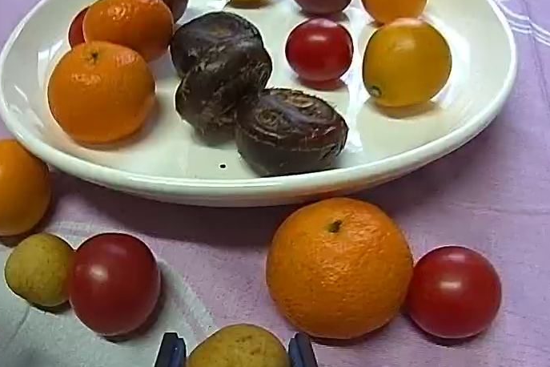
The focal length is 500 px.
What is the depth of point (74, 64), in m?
0.186
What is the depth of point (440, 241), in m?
0.168
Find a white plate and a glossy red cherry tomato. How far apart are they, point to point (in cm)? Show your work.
White plate: at (170, 153), depth ≈ 19.9 cm
Glossy red cherry tomato: at (321, 48), depth ≈ 20.5 cm
Gap across the image ≈ 8.0 cm
Depth gap = 20.5 − 19.9 = 0.6 cm
Straight-line distance = √(gap across the image² + depth gap²) = √(8.0² + 0.6²) = 8.0 cm
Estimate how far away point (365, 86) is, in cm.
19.9
